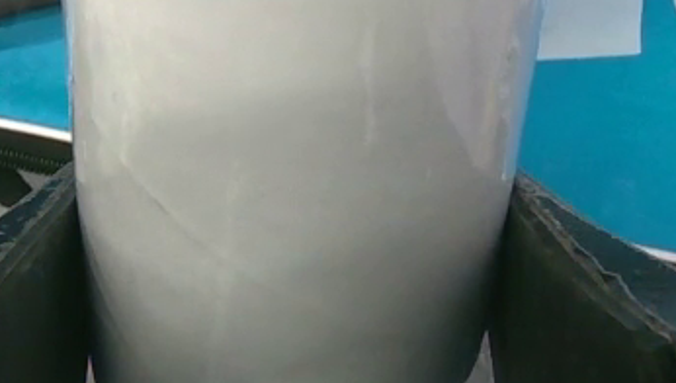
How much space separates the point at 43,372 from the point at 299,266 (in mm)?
37

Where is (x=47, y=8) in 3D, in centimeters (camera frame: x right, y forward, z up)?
(-8.7, 24.5, 5.5)

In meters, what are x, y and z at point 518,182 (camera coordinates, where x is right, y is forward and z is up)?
(0.027, 0.129, 0.002)

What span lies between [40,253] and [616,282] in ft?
0.224

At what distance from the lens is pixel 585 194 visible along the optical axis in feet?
0.926

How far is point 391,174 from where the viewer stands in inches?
3.84

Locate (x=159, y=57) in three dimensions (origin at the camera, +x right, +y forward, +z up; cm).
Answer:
(-2.0, 9.0, 1.5)

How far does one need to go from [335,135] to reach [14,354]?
0.044 meters

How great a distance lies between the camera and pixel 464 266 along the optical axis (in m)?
0.113

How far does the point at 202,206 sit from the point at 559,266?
0.042 metres

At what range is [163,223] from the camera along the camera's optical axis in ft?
0.334

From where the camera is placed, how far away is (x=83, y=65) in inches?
3.95

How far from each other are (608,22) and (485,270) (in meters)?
0.182

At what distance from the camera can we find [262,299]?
10.4 centimetres

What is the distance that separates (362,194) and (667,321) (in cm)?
3.4

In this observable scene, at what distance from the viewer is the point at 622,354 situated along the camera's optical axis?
8.4 cm

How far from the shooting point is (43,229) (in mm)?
109

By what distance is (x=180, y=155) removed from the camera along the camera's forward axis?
0.096m

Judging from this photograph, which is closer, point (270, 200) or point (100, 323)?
point (270, 200)
